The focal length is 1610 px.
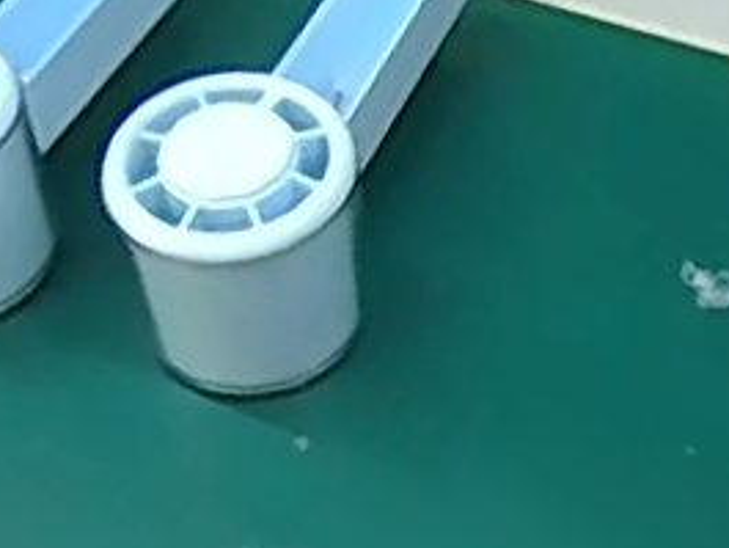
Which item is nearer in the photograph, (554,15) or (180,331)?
(180,331)

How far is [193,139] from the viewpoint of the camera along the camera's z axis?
0.38 m

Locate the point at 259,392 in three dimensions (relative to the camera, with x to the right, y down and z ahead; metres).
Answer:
(-0.026, 0.029, 0.399)

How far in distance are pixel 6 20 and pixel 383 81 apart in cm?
10.5

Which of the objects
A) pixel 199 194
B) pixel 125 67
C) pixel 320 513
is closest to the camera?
pixel 199 194

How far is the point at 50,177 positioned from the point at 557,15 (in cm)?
15.1

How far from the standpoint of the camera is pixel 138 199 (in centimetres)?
36.6

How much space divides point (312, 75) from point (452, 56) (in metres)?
0.04

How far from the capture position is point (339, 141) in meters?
0.37

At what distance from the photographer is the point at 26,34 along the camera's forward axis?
0.43 metres

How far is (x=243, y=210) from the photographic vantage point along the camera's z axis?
1.186ft

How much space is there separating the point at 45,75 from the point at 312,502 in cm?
13.2

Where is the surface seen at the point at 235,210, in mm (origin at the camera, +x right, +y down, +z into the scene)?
(-29, -14, 361)

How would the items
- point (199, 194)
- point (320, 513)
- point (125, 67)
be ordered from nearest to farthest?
point (199, 194) → point (320, 513) → point (125, 67)

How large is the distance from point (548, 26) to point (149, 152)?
0.469ft

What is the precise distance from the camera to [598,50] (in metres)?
0.45

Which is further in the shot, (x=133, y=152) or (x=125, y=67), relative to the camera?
(x=125, y=67)

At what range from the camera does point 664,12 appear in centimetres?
48.1

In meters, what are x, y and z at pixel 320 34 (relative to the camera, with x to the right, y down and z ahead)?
(-0.012, -0.064, 0.432)

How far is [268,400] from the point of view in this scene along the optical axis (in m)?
0.40

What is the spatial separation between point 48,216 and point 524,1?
0.492ft

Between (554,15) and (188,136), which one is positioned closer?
(188,136)

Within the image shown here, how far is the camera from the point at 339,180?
0.37 m
